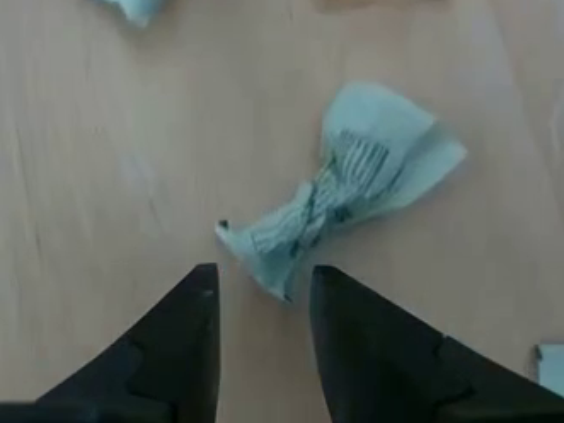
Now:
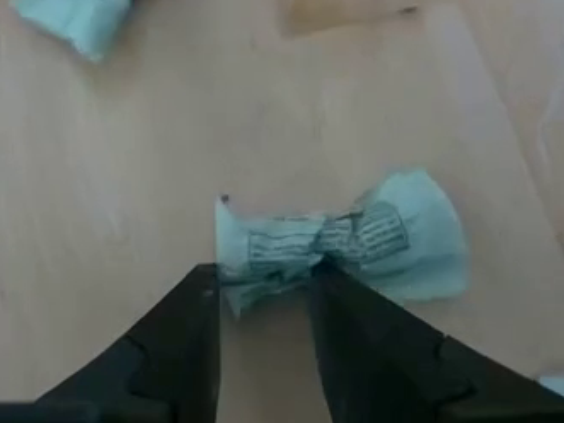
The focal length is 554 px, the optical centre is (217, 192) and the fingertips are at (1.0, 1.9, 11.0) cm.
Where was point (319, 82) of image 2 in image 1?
[349, 59]
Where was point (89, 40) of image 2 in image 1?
[137, 4]
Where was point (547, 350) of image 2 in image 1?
[545, 324]
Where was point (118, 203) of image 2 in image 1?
[153, 165]
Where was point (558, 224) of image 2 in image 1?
out of view
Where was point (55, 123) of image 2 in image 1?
[96, 83]
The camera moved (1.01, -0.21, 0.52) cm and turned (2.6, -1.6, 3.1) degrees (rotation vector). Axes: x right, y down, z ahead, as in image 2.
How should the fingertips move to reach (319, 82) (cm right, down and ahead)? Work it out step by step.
In image 1: (349, 59)
Lens distortion: small
Without the rotation = (349, 59) rotated by (-2.6, 1.6, -3.1) degrees = (357, 77)
Shift in x = 357 - 319 = 38 px
Pixels from centre = 357 - 217 = 140 px
Depth = (focal length * move right - pixels from centre * move ahead) / shift = (554 * 1.01 - 140 * 0.52) / 38 = (559.54 - 72.8) / 38 = 486.74 / 38 = 12.8 cm
Right of the camera = (x - centre x) * depth / focal length = (319 - 217) * 12.8 / 554 = 2.4 cm
Down from the camera = (y - centre y) * depth / focal length = (82 - 192) * 12.8 / 554 = -2.5 cm
From the fingertips = (right, down, depth) - fingertips = (2.4, -2.5, 12.8) - (1.0, 1.9, 11.0) = (1.4, -4.4, 1.8) cm
Would closing now pinch that exact spot? no
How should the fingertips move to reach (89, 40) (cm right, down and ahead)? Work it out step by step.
In image 1: (137, 4)
Lens distortion: small
Without the rotation = (137, 4) rotated by (-2.6, 1.6, -3.1) degrees = (145, 36)
Shift in x = 145 - 89 = 56 px
Pixels from centre = 145 - 217 = -72 px
Depth = (focal length * move right - pixels from centre * move ahead) / shift = (554 * 1.01 - (-72) * 0.52) / 56 = (559.54 - (-37.44)) / 56 = 596.98 / 56 = 10.7 cm
Right of the camera = (x - centre x) * depth / focal length = (89 - 217) * 10.7 / 554 = -2.5 cm
Down from the camera = (y - centre y) * depth / focal length = (40 - 192) * 10.7 / 554 = -2.9 cm
From the fingertips = (right, down, depth) - fingertips = (-2.5, -2.9, 10.7) - (1.0, 1.9, 11.0) = (-3.5, -4.8, -0.3) cm
Would closing now pinch that exact spot? no
